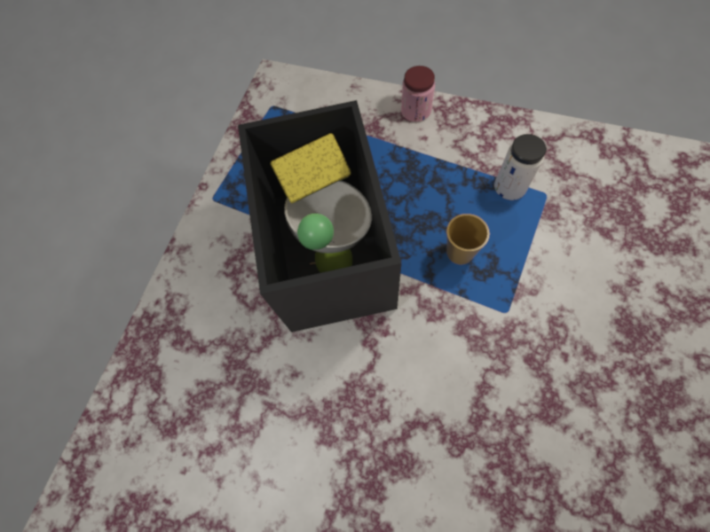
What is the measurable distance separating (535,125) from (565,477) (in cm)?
68.9

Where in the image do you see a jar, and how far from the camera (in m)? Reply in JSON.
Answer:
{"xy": [520, 166], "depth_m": 0.781}

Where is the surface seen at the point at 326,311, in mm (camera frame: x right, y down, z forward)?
(-48, 77, 738)

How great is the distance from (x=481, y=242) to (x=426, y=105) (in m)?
0.33

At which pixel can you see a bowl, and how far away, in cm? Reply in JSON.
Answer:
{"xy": [339, 211], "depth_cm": 81.6}

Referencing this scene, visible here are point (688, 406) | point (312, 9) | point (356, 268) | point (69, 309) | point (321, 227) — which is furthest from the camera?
point (312, 9)

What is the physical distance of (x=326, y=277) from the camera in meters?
0.61

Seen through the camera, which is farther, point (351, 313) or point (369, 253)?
point (369, 253)

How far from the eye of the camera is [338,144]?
0.80 m

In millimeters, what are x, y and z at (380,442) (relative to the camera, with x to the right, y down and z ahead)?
(42, 293, 728)

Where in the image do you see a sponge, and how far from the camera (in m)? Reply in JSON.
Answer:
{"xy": [311, 168], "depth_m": 0.719}

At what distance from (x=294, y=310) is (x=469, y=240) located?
1.195ft

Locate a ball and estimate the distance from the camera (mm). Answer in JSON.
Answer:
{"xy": [315, 231], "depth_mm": 661}

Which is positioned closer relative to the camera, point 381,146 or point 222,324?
point 222,324

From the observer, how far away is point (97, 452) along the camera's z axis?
2.462 feet

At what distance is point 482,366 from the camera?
0.77 m

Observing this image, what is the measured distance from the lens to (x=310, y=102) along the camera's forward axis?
3.328 feet

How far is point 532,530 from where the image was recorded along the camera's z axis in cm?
66.8

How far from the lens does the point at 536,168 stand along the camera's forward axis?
0.79 meters

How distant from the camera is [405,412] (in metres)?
0.74

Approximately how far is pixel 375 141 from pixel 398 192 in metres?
0.14
